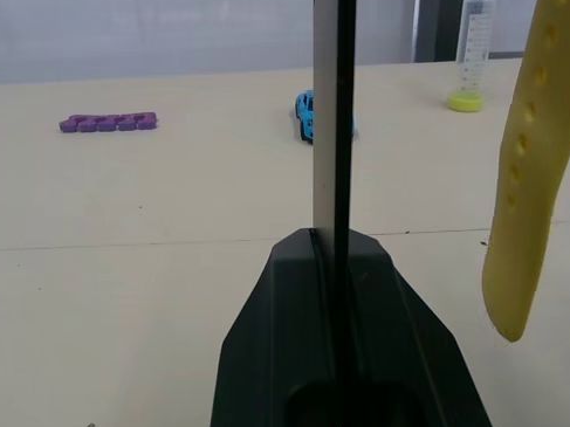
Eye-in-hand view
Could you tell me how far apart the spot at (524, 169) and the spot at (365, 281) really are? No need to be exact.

4cm

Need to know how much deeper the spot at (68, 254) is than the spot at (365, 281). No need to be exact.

20cm

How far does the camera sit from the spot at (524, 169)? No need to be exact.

9cm

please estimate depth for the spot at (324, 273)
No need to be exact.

7cm

